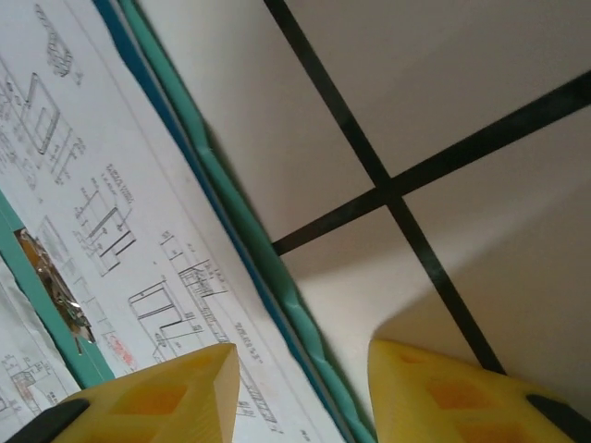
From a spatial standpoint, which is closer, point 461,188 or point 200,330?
point 461,188

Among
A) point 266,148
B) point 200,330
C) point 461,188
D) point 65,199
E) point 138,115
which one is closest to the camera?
point 461,188

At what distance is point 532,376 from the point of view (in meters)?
0.07

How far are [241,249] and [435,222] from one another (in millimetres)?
56

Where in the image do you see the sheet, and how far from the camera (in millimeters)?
(110, 185), 138 millimeters

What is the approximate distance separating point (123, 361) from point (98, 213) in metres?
0.10

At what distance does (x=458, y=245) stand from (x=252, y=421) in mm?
116

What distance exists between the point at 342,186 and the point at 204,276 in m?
0.07

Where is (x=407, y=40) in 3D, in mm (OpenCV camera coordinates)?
(18, -29, 58)

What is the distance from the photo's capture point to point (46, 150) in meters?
0.16

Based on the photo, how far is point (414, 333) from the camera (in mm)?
80

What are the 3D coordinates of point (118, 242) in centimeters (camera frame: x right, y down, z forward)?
(-7.4, 0.9, 15.3)

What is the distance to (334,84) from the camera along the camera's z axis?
69 millimetres

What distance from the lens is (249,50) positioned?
0.08 metres

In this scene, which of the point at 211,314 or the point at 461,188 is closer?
the point at 461,188

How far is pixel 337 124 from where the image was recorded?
0.07 metres

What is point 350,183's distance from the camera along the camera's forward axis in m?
0.08

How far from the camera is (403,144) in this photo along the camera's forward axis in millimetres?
65
